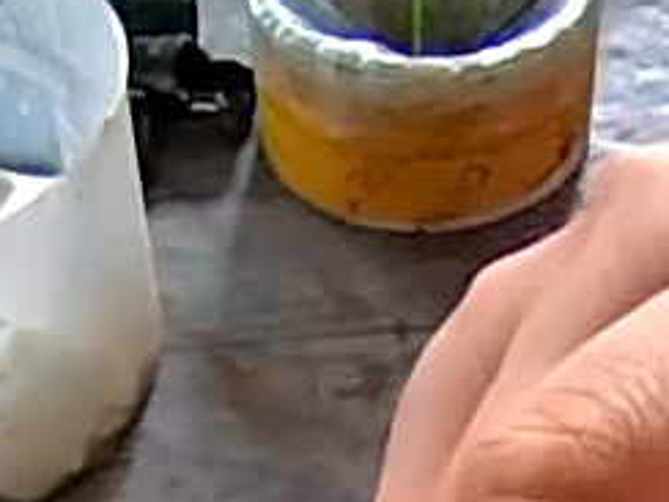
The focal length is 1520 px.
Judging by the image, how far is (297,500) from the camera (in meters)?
0.322

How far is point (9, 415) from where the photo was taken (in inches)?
11.92

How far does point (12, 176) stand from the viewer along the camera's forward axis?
14.81 inches

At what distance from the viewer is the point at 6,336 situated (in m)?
0.289

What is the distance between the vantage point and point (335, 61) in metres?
0.356

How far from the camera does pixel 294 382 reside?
13.64 inches

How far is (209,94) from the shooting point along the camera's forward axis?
401 mm

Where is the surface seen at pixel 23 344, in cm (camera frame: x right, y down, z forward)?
(-6.1, 1.8, 29.5)

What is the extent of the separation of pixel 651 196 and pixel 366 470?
0.625 ft

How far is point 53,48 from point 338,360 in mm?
99

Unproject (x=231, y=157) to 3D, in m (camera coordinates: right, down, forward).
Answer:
(-0.028, -0.025, 0.405)

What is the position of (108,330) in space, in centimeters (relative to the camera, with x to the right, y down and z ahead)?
(-4.8, 1.7, 32.2)

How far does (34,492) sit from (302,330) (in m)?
0.074

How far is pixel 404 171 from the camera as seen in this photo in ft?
1.208

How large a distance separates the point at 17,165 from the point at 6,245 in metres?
0.107

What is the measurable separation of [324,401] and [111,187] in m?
0.072

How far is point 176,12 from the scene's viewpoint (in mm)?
434
